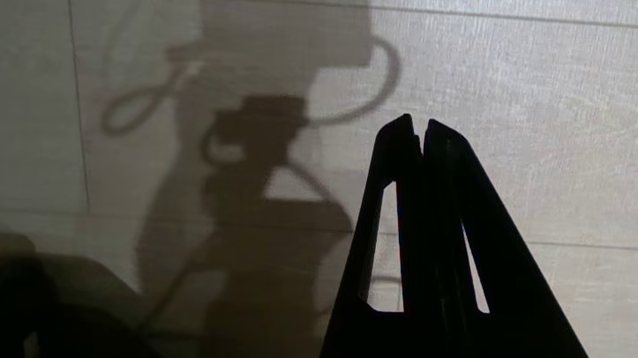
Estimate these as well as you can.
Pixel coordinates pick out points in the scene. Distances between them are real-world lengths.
Question: What distance is there between pixel <458, 72> and pixel <348, 4>? Tell me briefly.
Answer: Measured in 3D, the distance from pixel <458, 72> to pixel <348, 4> is 10.3cm.

Question: What distance is there between pixel <79, 78> and pixel <190, 125>? Tell me briefly.
Answer: Measured in 3D, the distance from pixel <79, 78> to pixel <190, 125> is 9.6cm.

Question: What distance is there between pixel <211, 86> and pixel <176, 48>? Tell me briefly.
Answer: Measured in 3D, the distance from pixel <211, 86> to pixel <176, 48> is 4.1cm.

Question: How far off is pixel <458, 72> from whoever took this picture? Tell me briefly.
Answer: The depth of pixel <458, 72> is 45.0cm.

